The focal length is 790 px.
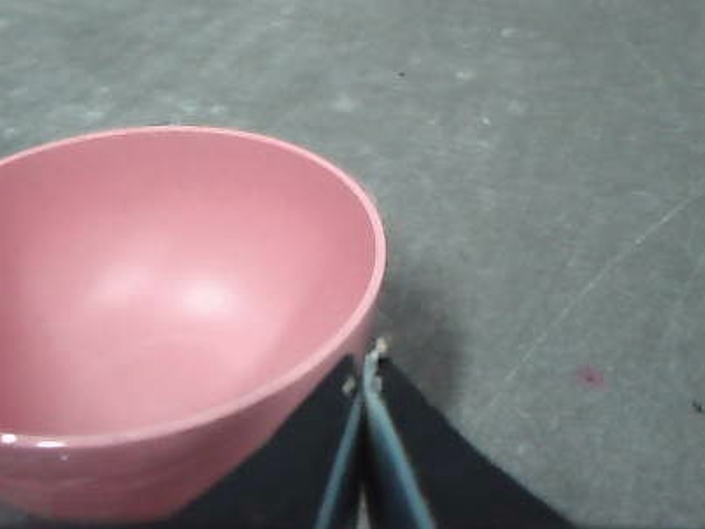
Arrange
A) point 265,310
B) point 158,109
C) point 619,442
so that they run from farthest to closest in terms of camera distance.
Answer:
point 158,109
point 265,310
point 619,442

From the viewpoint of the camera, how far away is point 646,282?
33.3cm

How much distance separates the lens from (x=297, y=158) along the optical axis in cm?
28.0

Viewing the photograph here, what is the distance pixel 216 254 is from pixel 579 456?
0.483ft

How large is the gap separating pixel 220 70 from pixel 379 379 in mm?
415

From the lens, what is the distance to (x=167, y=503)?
0.644ft

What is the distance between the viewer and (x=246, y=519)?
8.1 cm

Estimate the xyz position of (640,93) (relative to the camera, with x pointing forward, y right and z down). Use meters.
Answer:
(0.475, 0.176, -0.104)

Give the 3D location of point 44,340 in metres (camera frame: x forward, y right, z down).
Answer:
(0.279, -0.107, 0.026)

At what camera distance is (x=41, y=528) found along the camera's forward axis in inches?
2.35

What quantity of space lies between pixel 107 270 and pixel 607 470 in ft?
0.617

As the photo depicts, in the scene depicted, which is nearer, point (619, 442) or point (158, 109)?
point (619, 442)

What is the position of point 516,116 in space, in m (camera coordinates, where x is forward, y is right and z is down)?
(0.451, 0.095, -0.086)

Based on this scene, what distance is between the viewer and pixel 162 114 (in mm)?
450

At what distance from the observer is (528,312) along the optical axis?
12.54 inches

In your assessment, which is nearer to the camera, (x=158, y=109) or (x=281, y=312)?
(x=281, y=312)

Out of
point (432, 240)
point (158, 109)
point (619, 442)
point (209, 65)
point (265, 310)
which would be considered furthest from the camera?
point (209, 65)

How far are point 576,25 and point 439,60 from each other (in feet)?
0.405

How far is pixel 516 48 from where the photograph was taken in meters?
0.532

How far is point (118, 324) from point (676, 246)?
0.241 m

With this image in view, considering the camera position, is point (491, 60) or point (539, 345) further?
point (491, 60)

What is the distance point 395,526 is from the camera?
10.0 cm
